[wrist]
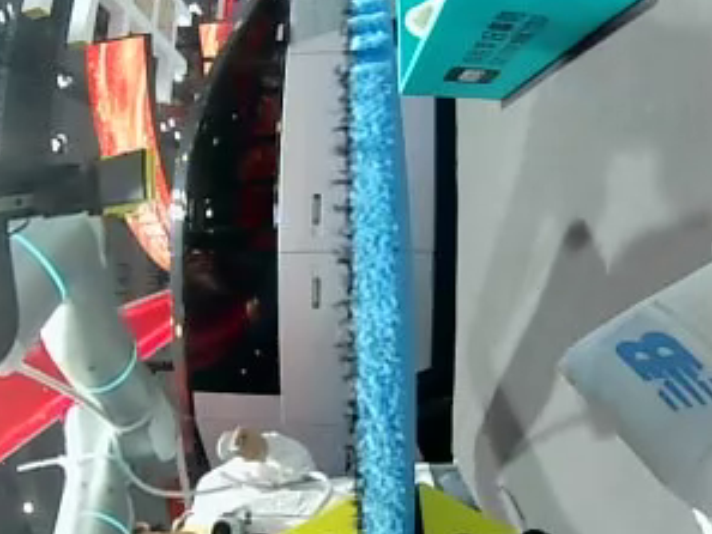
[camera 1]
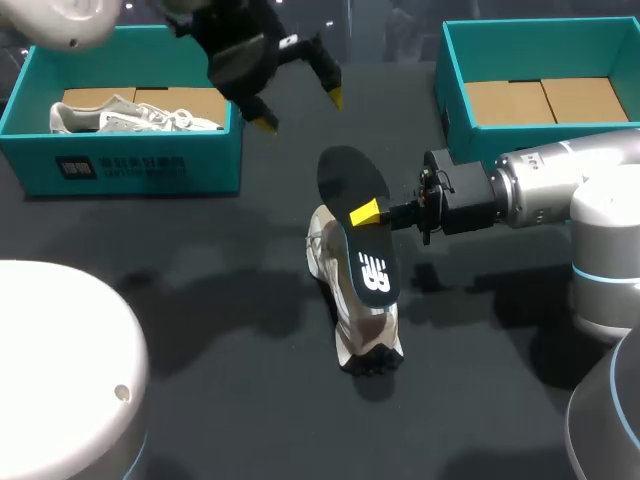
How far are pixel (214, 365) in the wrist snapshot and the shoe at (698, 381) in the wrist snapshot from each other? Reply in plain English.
The straight-line distance between pixel (214, 365) in the wrist snapshot and the shoe at (698, 381) in the wrist snapshot is 2.84 m.
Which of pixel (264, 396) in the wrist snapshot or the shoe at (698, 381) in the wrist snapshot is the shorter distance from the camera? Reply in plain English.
Out of pixel (264, 396) in the wrist snapshot and the shoe at (698, 381) in the wrist snapshot, closest to the camera is the shoe at (698, 381) in the wrist snapshot.
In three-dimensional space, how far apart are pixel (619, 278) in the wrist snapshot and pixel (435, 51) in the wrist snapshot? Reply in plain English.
The 3D distance between pixel (619, 278) in the wrist snapshot and pixel (435, 51) in the wrist snapshot comes to 0.27 m.
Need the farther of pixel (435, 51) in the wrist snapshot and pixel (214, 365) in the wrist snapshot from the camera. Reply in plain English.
Comparing pixel (214, 365) in the wrist snapshot and pixel (435, 51) in the wrist snapshot, the more distant object is pixel (214, 365) in the wrist snapshot.
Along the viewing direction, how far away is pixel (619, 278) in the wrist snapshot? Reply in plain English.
Measured from the camera, pixel (619, 278) in the wrist snapshot is 0.36 m away.
